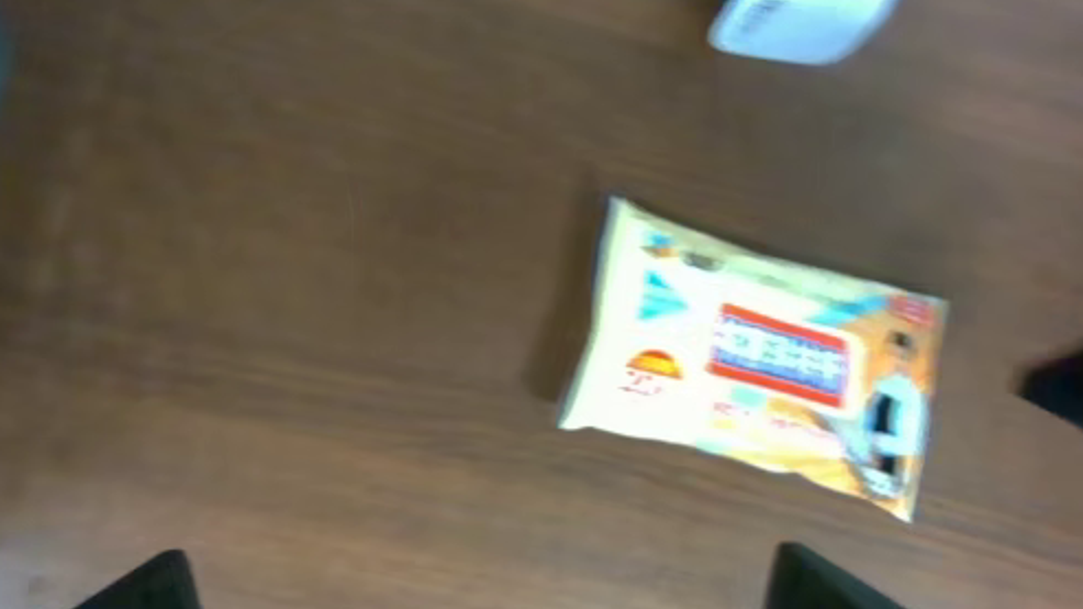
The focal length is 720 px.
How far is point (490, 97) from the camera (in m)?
0.43
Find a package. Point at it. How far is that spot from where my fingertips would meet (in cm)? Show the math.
Where the fingertips would meet: at (480, 586), depth ≈ 9.5 cm
Package: at (761, 357), depth ≈ 39.8 cm
Ahead = object depth − fingertip depth = 39.8 − 9.5 = 30.3 cm
Right of the fingertips ≈ 15.4 cm
Down from the fingertips ≈ -2.1 cm
Straight-line distance = √(ahead² + right² + down²) = √(30.3² + 15.4² + (-2.1)²) = 34.1 cm
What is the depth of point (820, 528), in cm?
42.7
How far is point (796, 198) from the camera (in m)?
0.45
